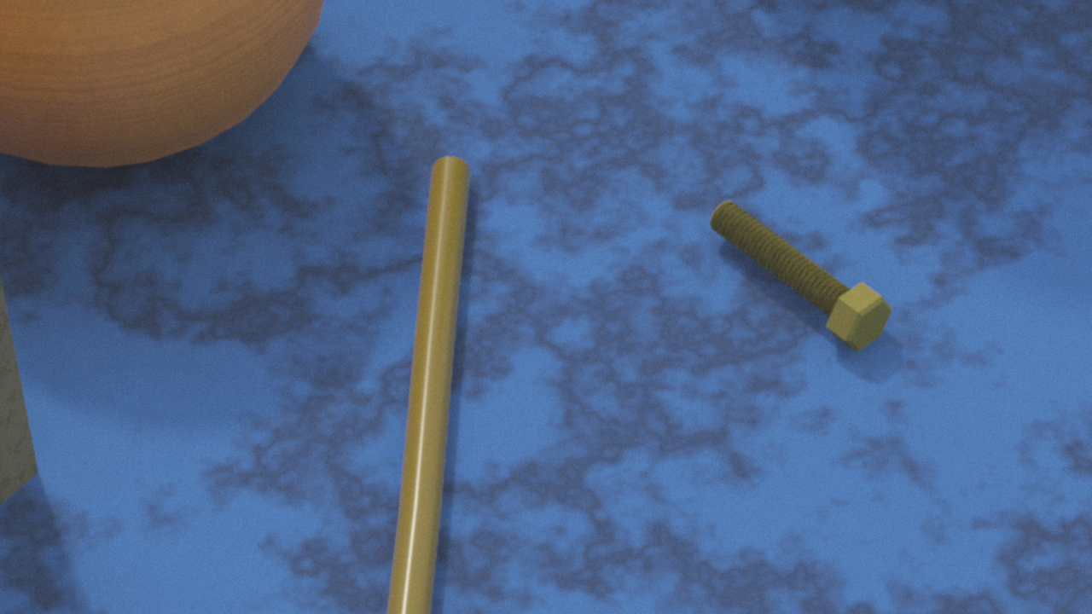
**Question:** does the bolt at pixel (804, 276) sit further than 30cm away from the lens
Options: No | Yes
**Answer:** Yes

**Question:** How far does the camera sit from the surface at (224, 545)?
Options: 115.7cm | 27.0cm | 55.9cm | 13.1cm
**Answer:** 55.9cm

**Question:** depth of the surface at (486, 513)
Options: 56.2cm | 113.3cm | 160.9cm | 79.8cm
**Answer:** 56.2cm

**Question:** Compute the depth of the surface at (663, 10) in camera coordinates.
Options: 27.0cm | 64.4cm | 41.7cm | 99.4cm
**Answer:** 64.4cm

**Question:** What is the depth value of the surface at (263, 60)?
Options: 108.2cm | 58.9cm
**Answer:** 58.9cm

